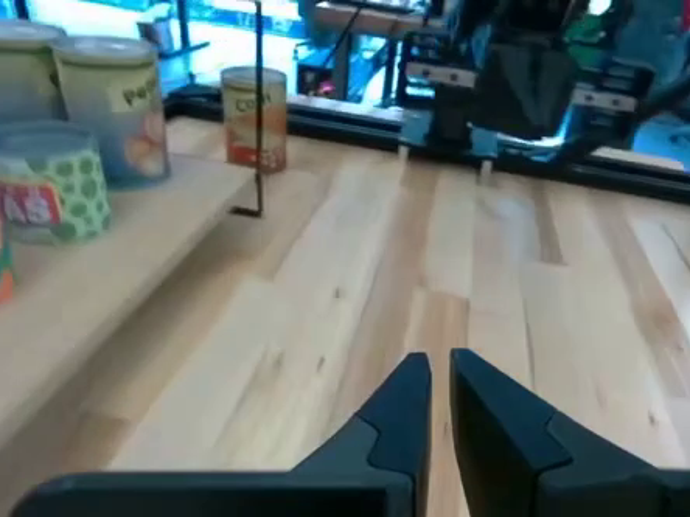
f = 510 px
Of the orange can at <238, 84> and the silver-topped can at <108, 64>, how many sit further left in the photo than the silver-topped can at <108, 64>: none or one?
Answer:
none
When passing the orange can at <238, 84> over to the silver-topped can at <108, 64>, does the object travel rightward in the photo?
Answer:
no
